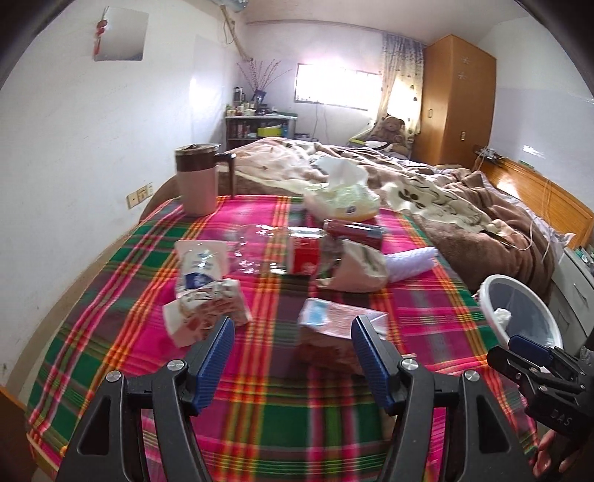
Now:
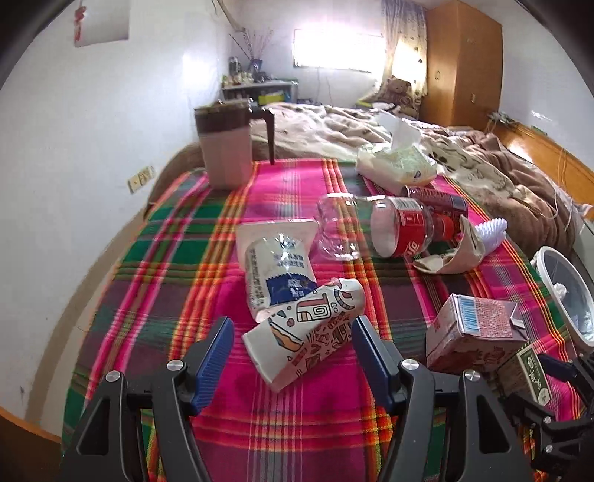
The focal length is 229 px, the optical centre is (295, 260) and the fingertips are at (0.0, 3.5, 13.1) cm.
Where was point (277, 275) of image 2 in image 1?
[191, 273]
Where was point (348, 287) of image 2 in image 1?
[229, 284]
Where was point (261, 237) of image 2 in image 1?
[190, 249]
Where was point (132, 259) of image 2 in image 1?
[116, 259]
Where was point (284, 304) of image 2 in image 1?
[190, 290]
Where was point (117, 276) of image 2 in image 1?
[104, 270]
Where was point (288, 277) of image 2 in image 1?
[196, 274]
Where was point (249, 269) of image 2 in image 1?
[180, 269]
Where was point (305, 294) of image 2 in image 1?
[204, 285]
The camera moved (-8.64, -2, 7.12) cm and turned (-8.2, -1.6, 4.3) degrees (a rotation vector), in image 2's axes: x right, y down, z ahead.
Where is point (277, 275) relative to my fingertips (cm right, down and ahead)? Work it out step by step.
In image 1: (191, 273)
Lens distortion: too large to triangulate
Depth by eye ≈ 14.5 cm
Right of the camera = (x - centre x) × depth / focal length = (277 - 295) × 14.5 / 229 = -1.1 cm
Down from the camera = (y - centre y) × depth / focal length = (275 - 260) × 14.5 / 229 = 0.9 cm
From the fingertips = (right, down, depth) - fingertips = (-1.1, 0.9, 14.5) - (0.0, 3.5, 13.1) = (-1.1, -2.6, 1.4) cm
Would closing now pinch that exact spot? no
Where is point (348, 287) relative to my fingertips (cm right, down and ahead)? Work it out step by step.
In image 1: (229, 284)
Lens distortion: small
Without the rotation = (229, 284) rotated by (8.2, 1.6, -4.3) degrees = (237, 256)
Parallax in x = 237 - 348 = -111 px
Pixels from centre = 237 - 295 = -58 px
Depth = (focal length × move right - pixels from centre × move ahead) / parallax = (229 × (-8.64) - (-58) × 7.12) / (-111) = (-1978.56 - (-412.96)) / (-111) = -1565.6 / (-111) = 14.1 cm
Right of the camera = (x - centre x) × depth / focal length = (348 - 295) × 14.1 / 229 = 3.3 cm
Down from the camera = (y - centre y) × depth / focal length = (287 - 260) × 14.1 / 229 = 1.7 cm
From the fingertips = (right, down, depth) - fingertips = (3.3, 1.7, 14.1) - (0.0, 3.5, 13.1) = (3.3, -1.8, 1.0) cm
Would closing now pinch that exact spot? maybe
